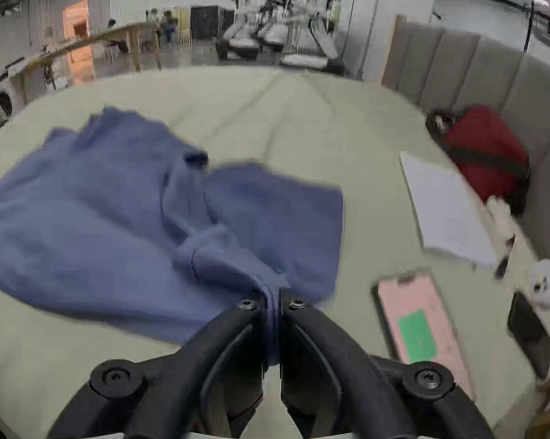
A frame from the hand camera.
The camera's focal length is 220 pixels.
**Question:** please estimate depth for point column 386, row 326
Answer in inches.
**Answer:** About 6.2 inches from the camera.

**Question:** Along the viewing direction, how far away is point column 320, row 178 in inches?
**Answer:** The depth is 10.8 inches.

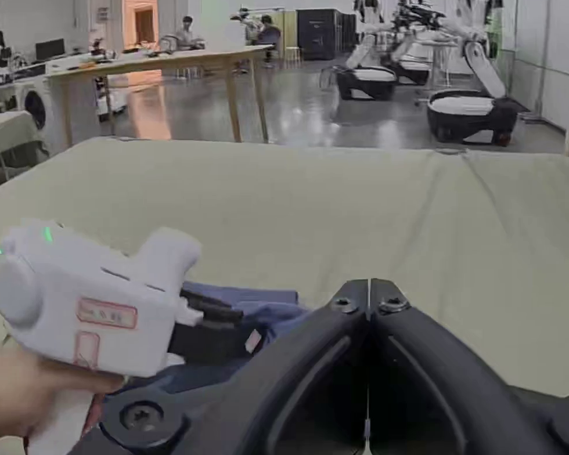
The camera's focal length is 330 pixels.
**Question:** please estimate depth for point column 529, row 169
Answer in inches.
**Answer:** About 29.5 inches from the camera.

**Question:** Along the viewing direction, how far away is point column 503, row 97 in inches?
**Answer:** The depth is 75.0 inches.

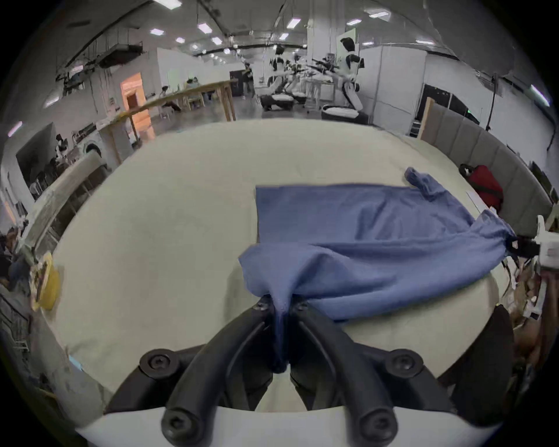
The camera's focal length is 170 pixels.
**Question:** please estimate depth for point column 352, row 310
Answer in inches.
**Answer:** About 6.1 inches from the camera.

**Question:** Along the viewing direction, how far away is point column 393, row 130 in inches?
**Answer:** The depth is 84.6 inches.

